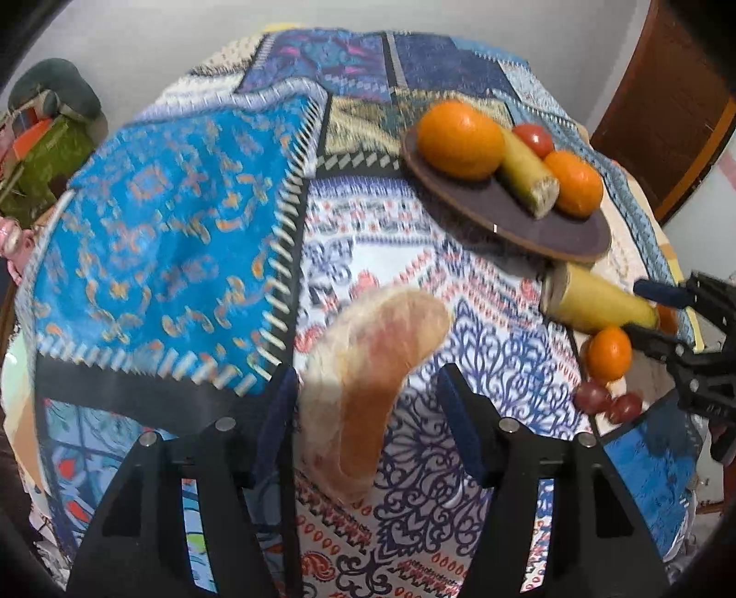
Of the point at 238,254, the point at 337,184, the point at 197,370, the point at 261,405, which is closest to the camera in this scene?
the point at 261,405

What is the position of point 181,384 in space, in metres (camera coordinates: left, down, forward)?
(0.082, 0.039, 0.100)

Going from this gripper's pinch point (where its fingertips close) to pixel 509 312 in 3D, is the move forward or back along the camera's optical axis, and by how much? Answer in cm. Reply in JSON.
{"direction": "forward", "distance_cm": 2.1}

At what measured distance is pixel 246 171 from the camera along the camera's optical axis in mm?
184

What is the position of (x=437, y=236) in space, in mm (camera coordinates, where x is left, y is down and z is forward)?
(-42, -37, 168)

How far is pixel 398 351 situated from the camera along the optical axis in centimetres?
11.8

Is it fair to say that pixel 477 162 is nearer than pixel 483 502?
No

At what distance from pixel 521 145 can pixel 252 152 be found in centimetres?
22.0

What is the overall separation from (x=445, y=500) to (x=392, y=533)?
28mm

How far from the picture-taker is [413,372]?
5.14 inches

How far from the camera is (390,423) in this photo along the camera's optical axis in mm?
119

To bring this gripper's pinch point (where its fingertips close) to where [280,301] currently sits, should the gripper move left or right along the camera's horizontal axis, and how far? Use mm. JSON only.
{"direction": "left", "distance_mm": 46}

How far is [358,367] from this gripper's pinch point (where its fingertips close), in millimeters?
23

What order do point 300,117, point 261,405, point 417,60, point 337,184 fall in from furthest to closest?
point 417,60, point 300,117, point 337,184, point 261,405

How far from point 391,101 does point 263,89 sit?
148 millimetres

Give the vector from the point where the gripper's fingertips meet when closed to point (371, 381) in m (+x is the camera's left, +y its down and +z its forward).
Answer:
(-0.002, -0.001, -0.021)

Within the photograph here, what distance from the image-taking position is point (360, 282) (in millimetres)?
147

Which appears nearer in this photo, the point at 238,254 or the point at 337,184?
the point at 238,254

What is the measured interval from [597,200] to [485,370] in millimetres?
182

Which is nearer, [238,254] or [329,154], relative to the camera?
[238,254]

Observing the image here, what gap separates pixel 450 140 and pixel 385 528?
8.62 inches

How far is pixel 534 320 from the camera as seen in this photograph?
0.494 feet

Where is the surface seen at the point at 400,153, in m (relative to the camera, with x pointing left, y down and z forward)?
(-0.026, -0.115, 0.206)

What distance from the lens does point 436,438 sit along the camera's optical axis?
0.117 m

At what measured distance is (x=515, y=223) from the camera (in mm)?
177

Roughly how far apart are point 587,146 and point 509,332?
1.362 feet

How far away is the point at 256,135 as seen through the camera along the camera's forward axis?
8.07 inches
